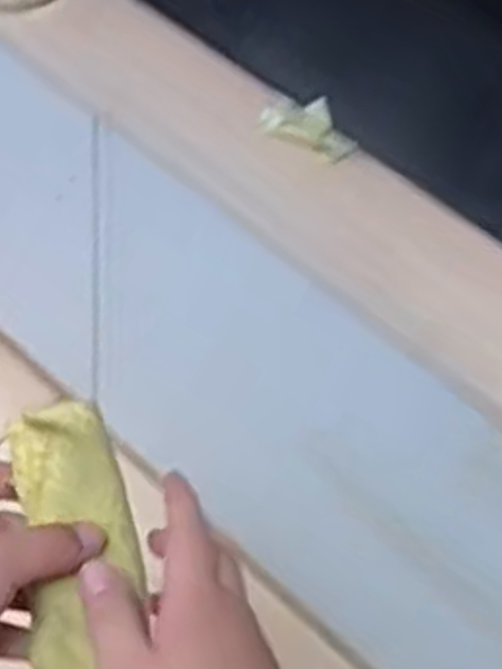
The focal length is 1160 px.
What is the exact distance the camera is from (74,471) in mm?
527

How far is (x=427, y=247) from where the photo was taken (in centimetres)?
75.9

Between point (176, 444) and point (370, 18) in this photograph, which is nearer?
point (370, 18)

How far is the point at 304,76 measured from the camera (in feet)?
2.687

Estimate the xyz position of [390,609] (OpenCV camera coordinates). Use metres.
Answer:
(0.121, 0.242, 1.015)

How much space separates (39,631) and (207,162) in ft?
1.262

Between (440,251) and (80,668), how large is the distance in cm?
37.6

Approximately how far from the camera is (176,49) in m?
0.834

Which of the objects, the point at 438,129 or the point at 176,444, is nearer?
the point at 438,129

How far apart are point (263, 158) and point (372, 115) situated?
79 mm

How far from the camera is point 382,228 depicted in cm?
76.7

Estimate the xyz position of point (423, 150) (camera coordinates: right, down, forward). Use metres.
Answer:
(0.112, -0.121, 0.780)

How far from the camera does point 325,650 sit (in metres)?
1.079

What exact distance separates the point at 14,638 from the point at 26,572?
0.075 metres

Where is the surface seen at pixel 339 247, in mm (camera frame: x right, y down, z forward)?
(57, -56, 765)

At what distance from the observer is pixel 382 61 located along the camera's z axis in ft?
2.705

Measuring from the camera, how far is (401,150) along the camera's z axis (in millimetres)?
783

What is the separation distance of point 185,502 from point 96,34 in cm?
43.9

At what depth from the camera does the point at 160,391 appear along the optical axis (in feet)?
3.449

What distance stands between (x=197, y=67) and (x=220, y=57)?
1.9cm
